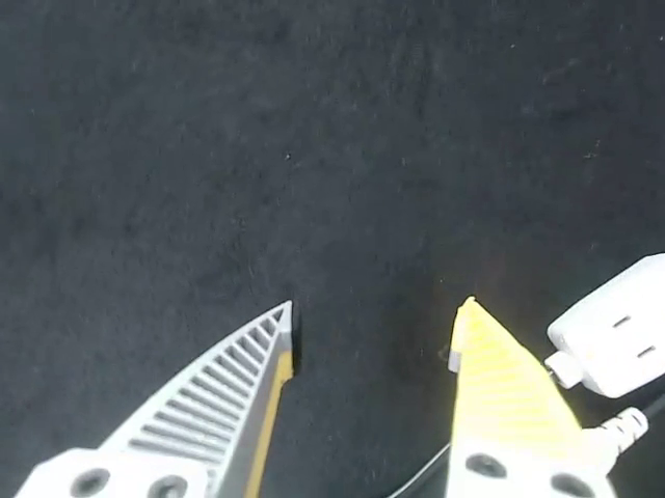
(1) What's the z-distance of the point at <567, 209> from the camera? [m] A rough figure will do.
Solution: Estimated at 0.18 meters.
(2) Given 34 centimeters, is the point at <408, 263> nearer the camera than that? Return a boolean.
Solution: True
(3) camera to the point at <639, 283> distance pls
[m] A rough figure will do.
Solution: That's 0.16 meters.
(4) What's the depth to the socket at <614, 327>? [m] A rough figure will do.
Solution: Around 0.16 meters.
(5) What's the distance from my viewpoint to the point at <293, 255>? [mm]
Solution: Close to 183 millimeters.
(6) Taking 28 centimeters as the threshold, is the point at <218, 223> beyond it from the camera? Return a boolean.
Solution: False
